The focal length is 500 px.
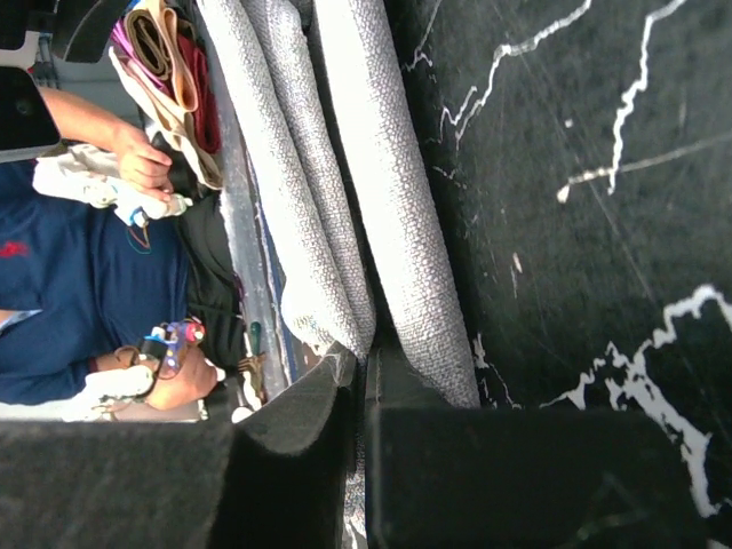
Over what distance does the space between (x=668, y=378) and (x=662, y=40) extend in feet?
0.135

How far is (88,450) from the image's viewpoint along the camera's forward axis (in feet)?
0.108

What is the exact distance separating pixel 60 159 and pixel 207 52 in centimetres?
39.9

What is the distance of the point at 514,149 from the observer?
0.275 ft

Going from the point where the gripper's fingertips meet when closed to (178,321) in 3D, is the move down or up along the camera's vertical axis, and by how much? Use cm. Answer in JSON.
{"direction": "down", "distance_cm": 8.0}

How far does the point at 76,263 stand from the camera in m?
0.965

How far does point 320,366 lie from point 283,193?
0.136ft

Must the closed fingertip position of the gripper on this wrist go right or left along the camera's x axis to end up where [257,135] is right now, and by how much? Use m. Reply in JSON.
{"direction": "left", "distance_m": 0.027}

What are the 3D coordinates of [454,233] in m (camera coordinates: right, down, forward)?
(0.020, -0.009, 0.109)

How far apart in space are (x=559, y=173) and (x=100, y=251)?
3.497ft

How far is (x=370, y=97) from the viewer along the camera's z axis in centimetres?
10.4

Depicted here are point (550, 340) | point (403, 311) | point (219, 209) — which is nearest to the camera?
point (550, 340)

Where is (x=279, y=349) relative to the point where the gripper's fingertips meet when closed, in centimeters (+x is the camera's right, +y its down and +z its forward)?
(-7.4, 4.5, 28.1)

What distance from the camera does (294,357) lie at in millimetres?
369

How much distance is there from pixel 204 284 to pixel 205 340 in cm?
12.7

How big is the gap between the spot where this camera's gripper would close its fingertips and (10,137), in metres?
0.224

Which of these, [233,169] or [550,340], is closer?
[550,340]

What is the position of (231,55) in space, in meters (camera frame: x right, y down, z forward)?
(-0.034, -0.055, 0.127)

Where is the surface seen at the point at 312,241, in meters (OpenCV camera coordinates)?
(-0.012, -0.008, 0.117)

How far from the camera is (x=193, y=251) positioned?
1042mm

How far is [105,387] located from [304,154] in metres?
0.988

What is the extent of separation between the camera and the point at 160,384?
3.370 ft

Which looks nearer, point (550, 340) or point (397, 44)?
point (550, 340)

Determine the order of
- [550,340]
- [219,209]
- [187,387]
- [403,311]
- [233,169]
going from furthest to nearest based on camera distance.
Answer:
[187,387] → [219,209] → [233,169] → [403,311] → [550,340]

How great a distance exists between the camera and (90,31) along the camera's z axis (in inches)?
9.52

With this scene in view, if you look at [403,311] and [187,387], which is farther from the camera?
[187,387]

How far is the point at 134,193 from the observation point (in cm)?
80.4
